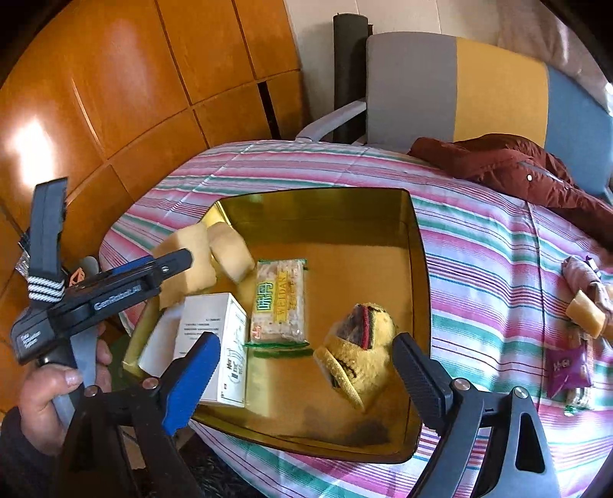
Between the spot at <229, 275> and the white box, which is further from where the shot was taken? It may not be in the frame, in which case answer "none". The spot at <229, 275>
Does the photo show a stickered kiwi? No
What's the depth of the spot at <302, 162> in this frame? 0.45 m
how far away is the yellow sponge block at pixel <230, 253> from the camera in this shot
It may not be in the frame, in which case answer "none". 0.24 m
